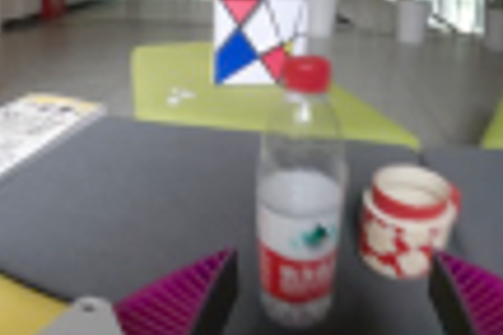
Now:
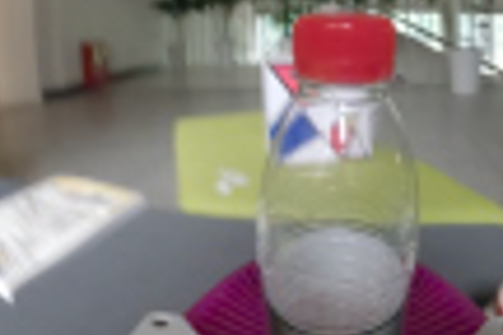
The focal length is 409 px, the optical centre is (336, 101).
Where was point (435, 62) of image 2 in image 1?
[384, 11]
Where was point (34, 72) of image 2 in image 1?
out of view
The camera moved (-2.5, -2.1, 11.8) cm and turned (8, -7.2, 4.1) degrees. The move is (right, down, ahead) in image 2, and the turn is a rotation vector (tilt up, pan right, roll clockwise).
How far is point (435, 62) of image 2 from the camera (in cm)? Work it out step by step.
Same point in image 1: (384, 11)
Lens distortion: small
Corrected for the turn = (384, 11) rotated by (-8, 7.2, -4.1) degrees = (431, 63)
Disparity in x = 431 − 435 = -4 px, too small to triangulate
Depth by eye ≈ 501.4 cm
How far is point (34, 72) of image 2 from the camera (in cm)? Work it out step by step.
Same point in image 1: out of view, so can't triangulate
Depth by eye ≈ 369.9 cm
